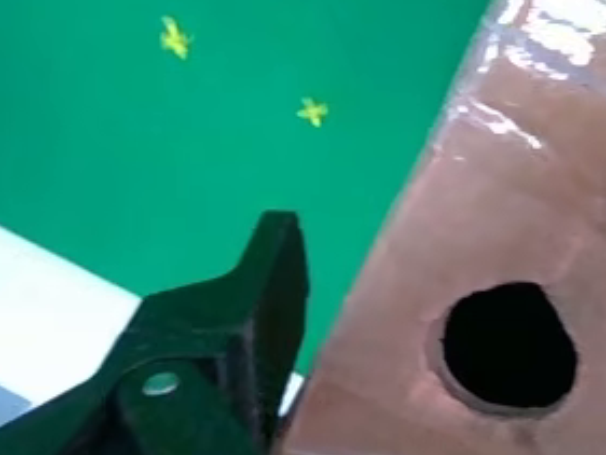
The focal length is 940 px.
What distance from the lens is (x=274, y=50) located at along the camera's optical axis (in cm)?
40.0

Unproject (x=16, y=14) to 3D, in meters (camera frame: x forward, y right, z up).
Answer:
(0.443, -0.123, 0.095)

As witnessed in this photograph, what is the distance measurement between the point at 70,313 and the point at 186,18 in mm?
188

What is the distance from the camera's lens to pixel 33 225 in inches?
19.65

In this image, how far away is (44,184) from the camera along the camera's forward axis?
48.4 cm

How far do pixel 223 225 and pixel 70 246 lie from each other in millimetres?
90

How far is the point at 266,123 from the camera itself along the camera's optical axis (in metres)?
0.417

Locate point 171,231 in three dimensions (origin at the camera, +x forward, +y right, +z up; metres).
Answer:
(0.467, -0.060, -0.002)

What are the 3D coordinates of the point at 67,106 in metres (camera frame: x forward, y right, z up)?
(0.456, -0.104, 0.055)

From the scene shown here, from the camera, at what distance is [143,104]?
0.439 metres

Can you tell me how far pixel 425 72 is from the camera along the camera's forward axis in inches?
14.84

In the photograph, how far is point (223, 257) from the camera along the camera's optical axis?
0.462 m

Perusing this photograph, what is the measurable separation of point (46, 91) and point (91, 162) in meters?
0.038

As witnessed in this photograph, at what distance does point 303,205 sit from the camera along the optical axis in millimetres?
429

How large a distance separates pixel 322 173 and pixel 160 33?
0.297 feet

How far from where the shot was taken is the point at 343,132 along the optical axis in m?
0.404
